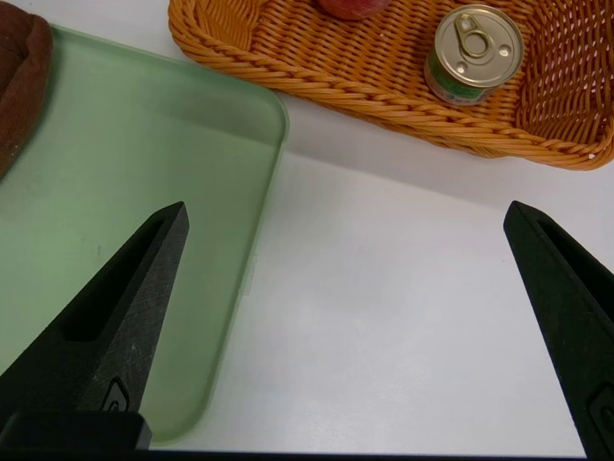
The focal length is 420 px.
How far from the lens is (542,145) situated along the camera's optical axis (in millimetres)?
253

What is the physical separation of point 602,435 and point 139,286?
0.09 m

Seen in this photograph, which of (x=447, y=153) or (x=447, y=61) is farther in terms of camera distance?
(x=447, y=153)

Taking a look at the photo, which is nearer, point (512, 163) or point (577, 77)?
point (577, 77)

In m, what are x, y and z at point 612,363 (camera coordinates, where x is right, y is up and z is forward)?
(0.054, -0.023, 0.072)

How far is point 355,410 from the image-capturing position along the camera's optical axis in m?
0.30

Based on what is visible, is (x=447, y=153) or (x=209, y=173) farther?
(x=447, y=153)

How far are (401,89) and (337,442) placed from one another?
273 mm

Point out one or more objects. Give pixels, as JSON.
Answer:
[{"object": "peach", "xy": [350, 6]}]

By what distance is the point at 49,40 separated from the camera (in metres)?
0.29

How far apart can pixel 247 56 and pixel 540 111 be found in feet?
0.75

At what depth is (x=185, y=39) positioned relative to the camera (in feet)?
0.80

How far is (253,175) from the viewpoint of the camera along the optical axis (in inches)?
12.62

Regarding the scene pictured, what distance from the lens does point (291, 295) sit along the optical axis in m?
0.31

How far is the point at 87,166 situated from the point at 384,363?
265 mm

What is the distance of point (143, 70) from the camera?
32.7 centimetres

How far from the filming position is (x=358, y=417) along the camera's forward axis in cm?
29.8

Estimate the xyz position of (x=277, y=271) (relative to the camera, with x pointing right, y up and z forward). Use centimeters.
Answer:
(-2.2, -3.1, 31.1)
